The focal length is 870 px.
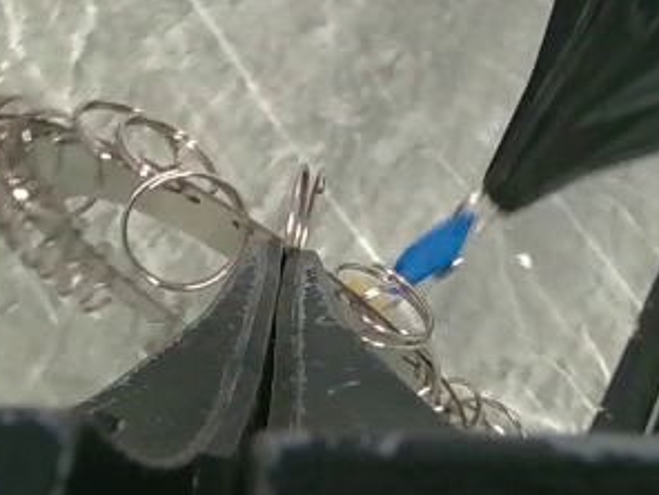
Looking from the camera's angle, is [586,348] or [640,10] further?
[586,348]

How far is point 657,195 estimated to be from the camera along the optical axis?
1.798 feet

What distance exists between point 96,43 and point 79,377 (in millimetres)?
189

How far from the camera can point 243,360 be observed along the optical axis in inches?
3.80

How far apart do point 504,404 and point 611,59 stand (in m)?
0.256

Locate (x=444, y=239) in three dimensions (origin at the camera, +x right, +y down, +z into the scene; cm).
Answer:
(3.9, -0.3, 30.1)

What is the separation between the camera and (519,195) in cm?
27.9

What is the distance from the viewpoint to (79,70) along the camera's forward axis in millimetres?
470

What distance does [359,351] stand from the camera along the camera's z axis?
99 mm

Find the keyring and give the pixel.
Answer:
(92,192)

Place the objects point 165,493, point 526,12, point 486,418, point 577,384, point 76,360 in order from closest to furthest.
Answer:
point 165,493, point 76,360, point 486,418, point 577,384, point 526,12

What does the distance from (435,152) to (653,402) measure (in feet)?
0.603

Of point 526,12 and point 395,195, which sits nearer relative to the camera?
point 395,195

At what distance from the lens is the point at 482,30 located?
564mm

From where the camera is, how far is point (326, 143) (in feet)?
1.623

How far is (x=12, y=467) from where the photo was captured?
0.111 feet

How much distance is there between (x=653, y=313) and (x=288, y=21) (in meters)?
0.277

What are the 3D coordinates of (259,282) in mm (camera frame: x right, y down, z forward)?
(-10, 5, 125)
